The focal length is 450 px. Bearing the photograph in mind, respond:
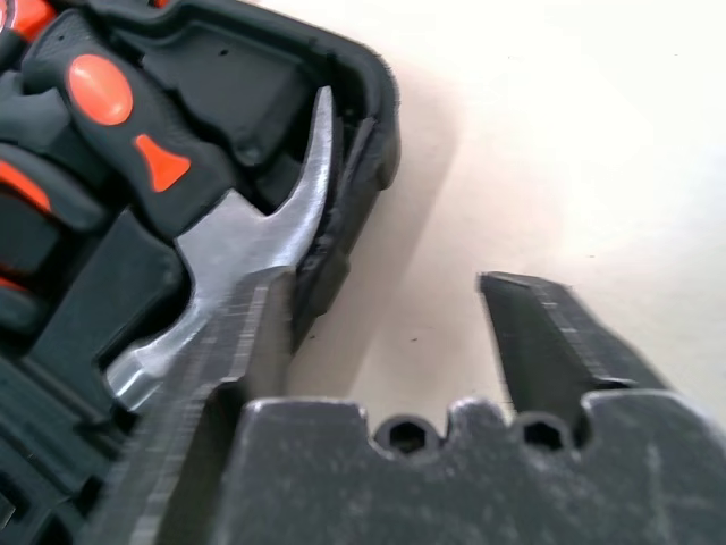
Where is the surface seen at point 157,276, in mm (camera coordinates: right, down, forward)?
(-59, 2, 131)

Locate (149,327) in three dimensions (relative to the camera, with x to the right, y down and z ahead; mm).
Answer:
(-63, 18, 134)

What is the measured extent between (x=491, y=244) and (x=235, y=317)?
81 mm

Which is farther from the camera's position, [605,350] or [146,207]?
[146,207]

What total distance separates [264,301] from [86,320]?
8.4 cm

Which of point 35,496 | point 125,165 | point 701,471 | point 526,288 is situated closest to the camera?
point 701,471

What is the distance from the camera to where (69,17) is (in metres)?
0.169

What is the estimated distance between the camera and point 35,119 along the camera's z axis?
0.523 feet

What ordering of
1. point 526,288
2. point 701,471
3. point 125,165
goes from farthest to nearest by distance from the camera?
point 125,165, point 526,288, point 701,471

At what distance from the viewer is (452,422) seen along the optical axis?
0.199ft

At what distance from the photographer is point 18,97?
16.5 centimetres

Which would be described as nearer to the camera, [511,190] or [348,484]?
[348,484]

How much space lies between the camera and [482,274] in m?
0.116

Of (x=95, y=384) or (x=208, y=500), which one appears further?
(x=95, y=384)

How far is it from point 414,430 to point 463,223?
0.266 feet

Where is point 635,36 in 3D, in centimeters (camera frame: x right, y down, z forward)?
(8.5, -7.1, 13.8)

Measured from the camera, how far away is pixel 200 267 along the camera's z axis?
12.8cm

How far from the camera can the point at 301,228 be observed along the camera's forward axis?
123mm

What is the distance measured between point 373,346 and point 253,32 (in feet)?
0.353

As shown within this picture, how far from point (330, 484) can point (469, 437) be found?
19mm

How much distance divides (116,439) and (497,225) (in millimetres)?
124

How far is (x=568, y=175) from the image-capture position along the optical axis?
0.131 metres

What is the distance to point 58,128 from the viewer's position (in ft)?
0.516
